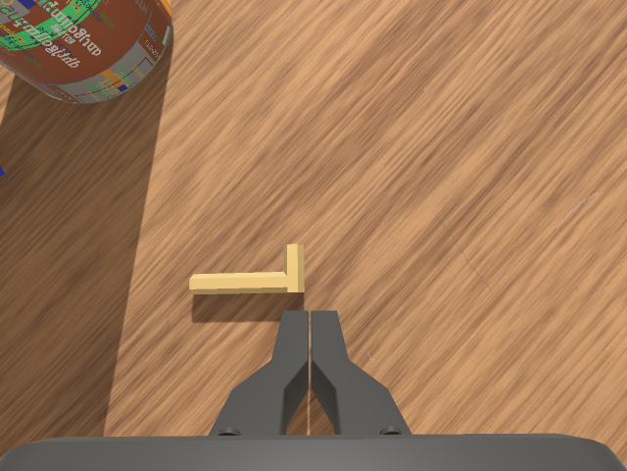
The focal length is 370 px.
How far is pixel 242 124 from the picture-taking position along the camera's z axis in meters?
0.16

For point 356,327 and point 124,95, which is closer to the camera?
point 356,327

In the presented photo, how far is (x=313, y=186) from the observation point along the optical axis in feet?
0.50

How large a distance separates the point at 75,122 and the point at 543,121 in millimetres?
197

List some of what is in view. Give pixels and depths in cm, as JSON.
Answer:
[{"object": "hex key", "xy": [256, 280], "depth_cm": 14.1}]

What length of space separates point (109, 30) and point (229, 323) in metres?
0.12

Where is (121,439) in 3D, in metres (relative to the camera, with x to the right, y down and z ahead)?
(-0.038, 0.040, 0.074)

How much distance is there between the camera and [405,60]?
0.511 ft

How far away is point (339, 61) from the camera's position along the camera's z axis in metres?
0.16

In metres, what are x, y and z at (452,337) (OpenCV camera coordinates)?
(0.051, 0.037, 0.138)

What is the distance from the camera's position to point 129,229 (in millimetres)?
157

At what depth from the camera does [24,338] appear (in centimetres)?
15.4

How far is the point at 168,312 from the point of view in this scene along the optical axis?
150 mm

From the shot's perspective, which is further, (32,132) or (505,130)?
(32,132)

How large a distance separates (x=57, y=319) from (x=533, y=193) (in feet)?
0.64

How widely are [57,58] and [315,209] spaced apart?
0.11 metres

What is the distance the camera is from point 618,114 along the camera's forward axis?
0.14 m
